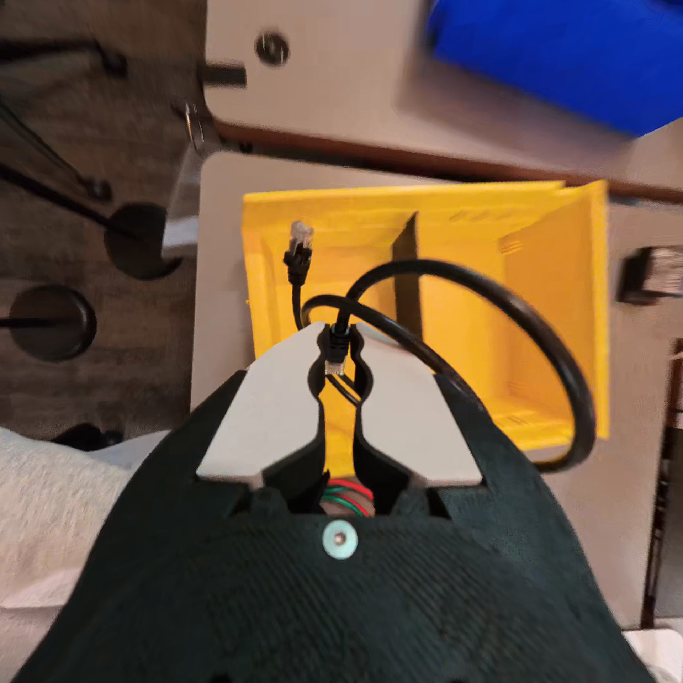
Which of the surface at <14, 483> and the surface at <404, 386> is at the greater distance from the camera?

the surface at <14, 483>

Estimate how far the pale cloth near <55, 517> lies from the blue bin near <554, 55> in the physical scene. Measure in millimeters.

around 585 millimeters

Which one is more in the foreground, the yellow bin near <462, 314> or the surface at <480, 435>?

the surface at <480, 435>

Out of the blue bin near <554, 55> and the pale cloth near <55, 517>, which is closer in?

the pale cloth

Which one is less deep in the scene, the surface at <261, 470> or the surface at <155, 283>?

the surface at <261, 470>

